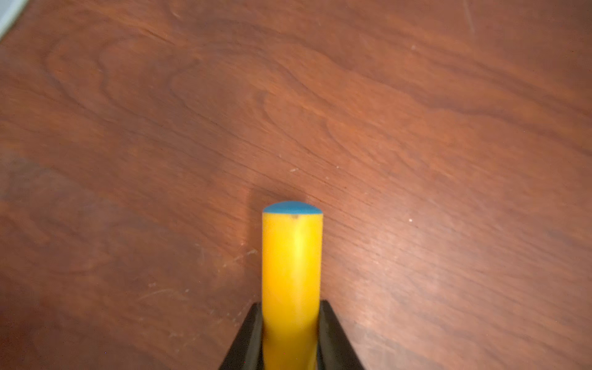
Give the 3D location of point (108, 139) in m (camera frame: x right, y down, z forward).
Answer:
(-0.097, -0.025, 0.110)

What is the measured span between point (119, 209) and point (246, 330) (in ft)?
0.301

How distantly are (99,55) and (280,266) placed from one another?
0.142 m

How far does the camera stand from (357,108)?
106mm

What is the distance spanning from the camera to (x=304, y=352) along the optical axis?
0.225 feet

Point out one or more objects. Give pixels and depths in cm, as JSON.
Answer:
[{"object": "table", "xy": [128, 128], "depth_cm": 11.0}]

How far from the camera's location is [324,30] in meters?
0.108

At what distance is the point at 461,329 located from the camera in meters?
0.101

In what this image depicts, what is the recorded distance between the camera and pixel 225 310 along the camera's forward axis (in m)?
0.104

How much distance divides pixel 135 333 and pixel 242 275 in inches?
2.41

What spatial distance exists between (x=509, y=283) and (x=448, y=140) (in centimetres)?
7.2

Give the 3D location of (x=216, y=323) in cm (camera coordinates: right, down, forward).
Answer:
(-3.7, 6.2, 10.4)

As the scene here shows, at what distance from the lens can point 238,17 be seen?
0.110 meters

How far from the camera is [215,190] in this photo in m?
0.107

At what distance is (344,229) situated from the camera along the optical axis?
104mm
